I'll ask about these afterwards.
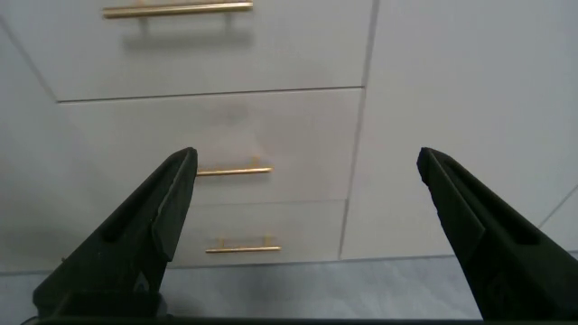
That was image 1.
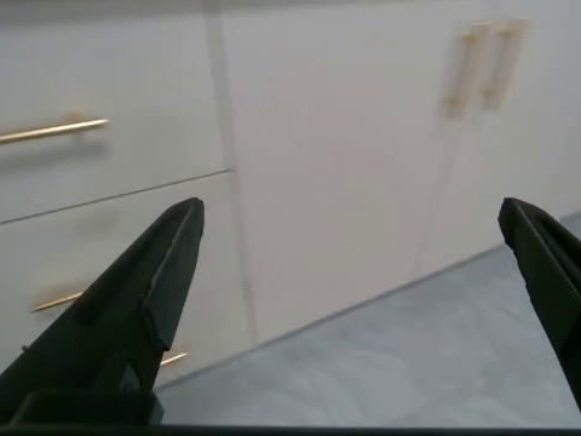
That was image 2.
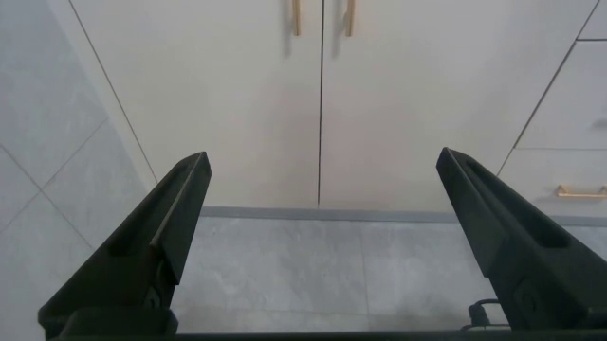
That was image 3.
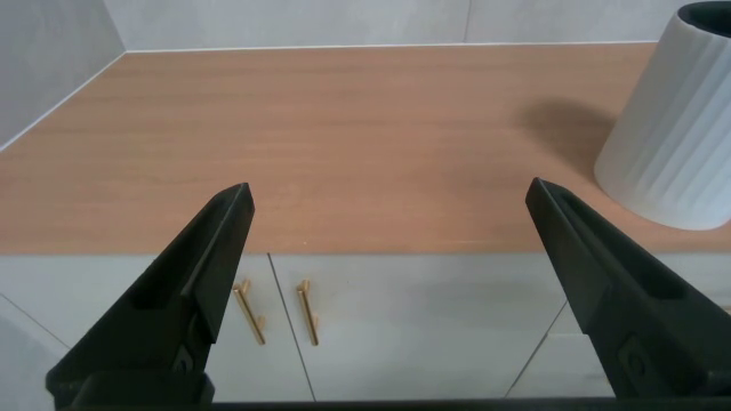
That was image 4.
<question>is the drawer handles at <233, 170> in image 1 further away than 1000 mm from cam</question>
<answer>No</answer>
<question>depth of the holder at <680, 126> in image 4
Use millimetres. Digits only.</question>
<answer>362</answer>
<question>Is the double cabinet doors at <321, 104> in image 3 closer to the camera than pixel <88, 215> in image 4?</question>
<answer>No</answer>
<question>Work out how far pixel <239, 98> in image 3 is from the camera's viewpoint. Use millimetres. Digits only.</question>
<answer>606</answer>
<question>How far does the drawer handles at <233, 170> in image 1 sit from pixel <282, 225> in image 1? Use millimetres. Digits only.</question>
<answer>198</answer>
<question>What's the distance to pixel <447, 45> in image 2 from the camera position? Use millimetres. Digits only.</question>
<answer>545</answer>
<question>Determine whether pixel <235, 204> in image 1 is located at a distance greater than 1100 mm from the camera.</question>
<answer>No</answer>
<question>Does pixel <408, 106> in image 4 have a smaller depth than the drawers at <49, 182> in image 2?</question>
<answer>No</answer>
